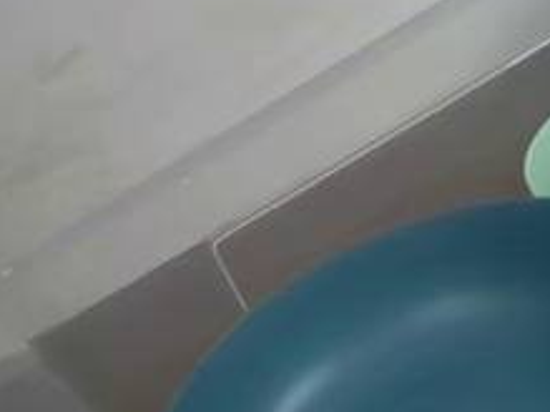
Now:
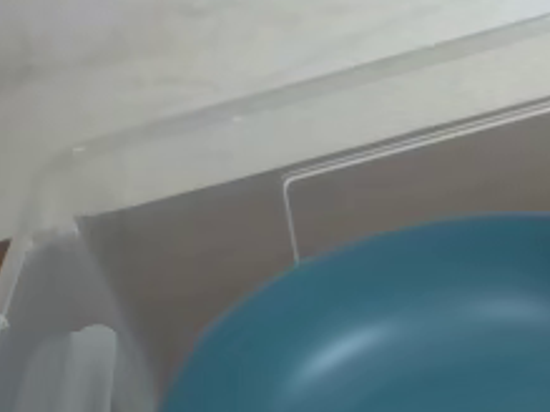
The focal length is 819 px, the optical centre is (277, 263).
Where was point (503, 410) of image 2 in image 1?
[468, 406]
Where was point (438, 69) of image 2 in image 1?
[324, 99]
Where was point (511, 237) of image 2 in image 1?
[434, 238]
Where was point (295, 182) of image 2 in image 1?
[223, 240]
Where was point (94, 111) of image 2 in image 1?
[38, 221]
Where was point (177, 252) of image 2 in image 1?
[131, 339]
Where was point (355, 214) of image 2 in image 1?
[289, 256]
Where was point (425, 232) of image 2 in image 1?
[354, 256]
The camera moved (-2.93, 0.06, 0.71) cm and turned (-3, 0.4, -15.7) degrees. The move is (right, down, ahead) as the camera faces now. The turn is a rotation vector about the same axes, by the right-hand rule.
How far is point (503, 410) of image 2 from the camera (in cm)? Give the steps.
Same point in image 1: (468, 406)
Lens distortion: small
Without the rotation = (468, 406) rotated by (3, -0.4, 15.7) degrees = (421, 407)
Disparity in x = 421 - 503 = -82 px
Pixels from centre = 421 - 277 = 144 px
Depth = (focal length * move right - pixels from centre * move ahead) / disparity = (819 * (-2.93) - 144 * 0.71) / (-82) = (-2399.67 - 102.24) / (-82) = -2501.91 / (-82) = 30.5 cm
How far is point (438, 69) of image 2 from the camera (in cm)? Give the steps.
Same point in image 1: (324, 99)
Lens distortion: small
Without the rotation = (324, 99) rotated by (3, -0.4, 15.7) degrees = (368, 73)
Disparity in x = 368 - 438 = -70 px
Pixels from centre = 368 - 277 = 91 px
Depth = (focal length * move right - pixels from centre * move ahead) / disparity = (819 * (-2.93) - 91 * 0.71) / (-70) = (-2399.67 - 64.61) / (-70) = -2464.28 / (-70) = 35.2 cm
